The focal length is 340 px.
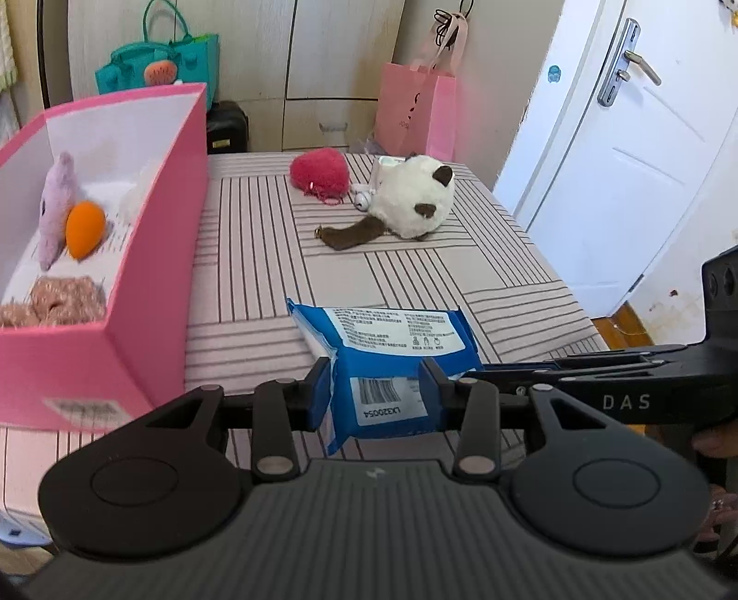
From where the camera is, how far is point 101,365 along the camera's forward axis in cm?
9.8

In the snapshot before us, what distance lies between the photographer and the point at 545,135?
1.908 feet

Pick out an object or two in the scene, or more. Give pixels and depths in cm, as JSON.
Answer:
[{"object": "striped cloth", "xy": [258, 258], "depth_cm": 27.4}, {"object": "pink gift bag", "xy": [415, 110], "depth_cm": 79.1}, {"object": "white panelled door", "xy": [646, 161], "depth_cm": 67.0}]

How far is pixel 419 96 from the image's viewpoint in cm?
75.1

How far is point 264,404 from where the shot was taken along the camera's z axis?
0.085 metres

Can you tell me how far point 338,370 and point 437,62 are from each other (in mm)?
865

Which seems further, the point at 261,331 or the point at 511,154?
the point at 511,154

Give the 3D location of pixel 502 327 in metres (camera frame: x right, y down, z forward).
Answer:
(0.109, 0.035, 0.275)

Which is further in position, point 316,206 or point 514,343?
point 316,206

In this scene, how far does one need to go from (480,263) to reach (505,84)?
481 mm

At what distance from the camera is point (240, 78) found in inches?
33.25

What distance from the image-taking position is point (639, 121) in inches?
22.47

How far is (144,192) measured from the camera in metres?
0.234

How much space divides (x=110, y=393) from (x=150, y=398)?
2.0cm

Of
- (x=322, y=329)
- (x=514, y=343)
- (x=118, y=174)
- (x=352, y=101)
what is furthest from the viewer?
(x=352, y=101)

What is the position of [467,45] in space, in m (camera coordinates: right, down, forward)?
(0.224, -0.568, 0.648)

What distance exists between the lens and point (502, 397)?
0.096 metres

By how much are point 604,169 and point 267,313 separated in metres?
0.828
